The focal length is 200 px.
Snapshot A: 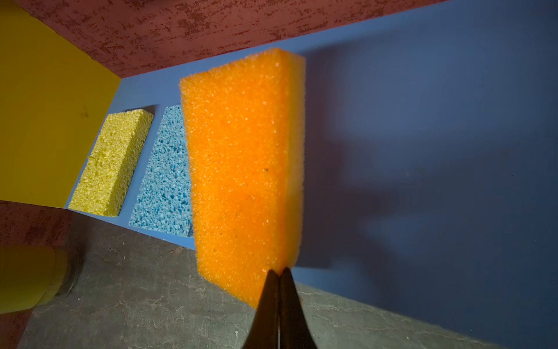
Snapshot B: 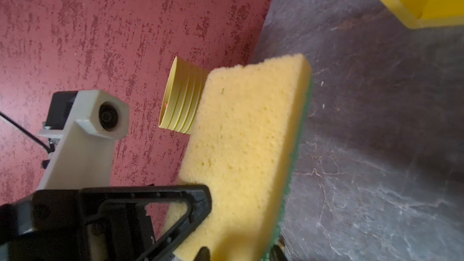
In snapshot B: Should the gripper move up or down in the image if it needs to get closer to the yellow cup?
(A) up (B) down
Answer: A
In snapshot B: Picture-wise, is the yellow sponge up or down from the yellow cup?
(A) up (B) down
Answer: B
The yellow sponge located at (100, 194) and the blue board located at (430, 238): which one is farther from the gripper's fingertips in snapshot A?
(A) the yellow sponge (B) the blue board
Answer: A
